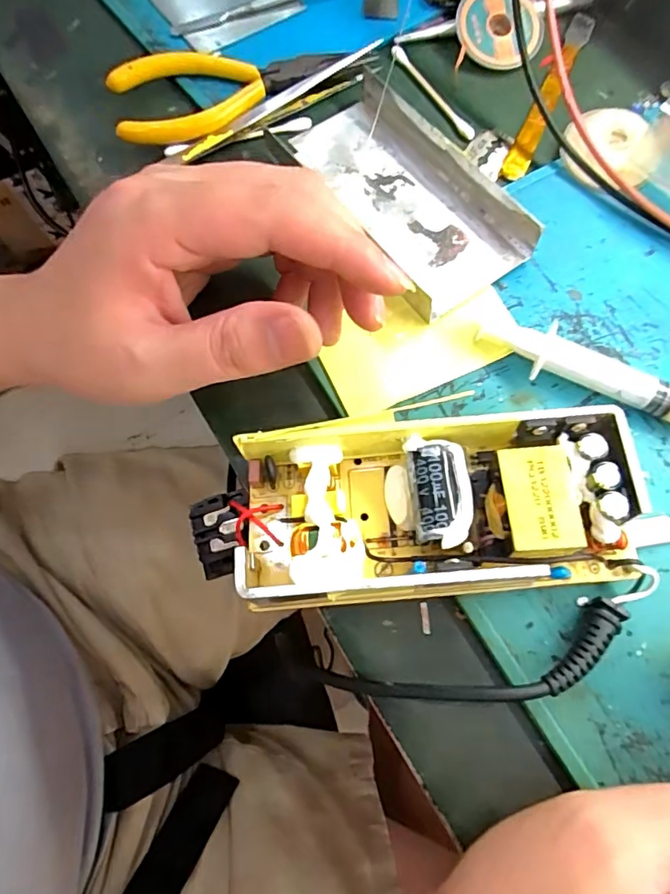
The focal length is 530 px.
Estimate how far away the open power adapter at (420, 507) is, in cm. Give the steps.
Edge pixels: (193, 525), (646, 484)
Real size ≈ 15.8 cm
Size in the image = √((646 − 193)² + (525 − 484)²) = 455 px
Depth = focal length × real size ÷ size in the image = 530 × 15.8 ÷ 455 = 18.4 cm
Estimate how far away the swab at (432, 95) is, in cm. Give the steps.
Edge pixels: (391, 48), (473, 140)
Real size ≈ 6.3 cm
Size in the image = √((473 − 391)² + (140 − 48)²) = 123 px
Depth = focal length × real size ÷ size in the image = 530 × 6.3 ÷ 123 = 27.1 cm
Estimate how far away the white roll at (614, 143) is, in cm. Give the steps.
Edge pixels: (560, 154), (655, 154)
Real size ≈ 4.4 cm
Size in the image = 655 − 560 = 95 px
Depth = focal length × real size ÷ size in the image = 530 × 4.4 ÷ 95 = 24.5 cm
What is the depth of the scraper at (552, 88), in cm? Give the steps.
Edge pixels: (585, 14), (507, 182)
Real size ≈ 9.4 cm
Size in the image = √((585 − 507)² + (182 − 14)²) = 185 px
Depth = focal length × real size ÷ size in the image = 530 × 9.4 ÷ 185 = 26.9 cm
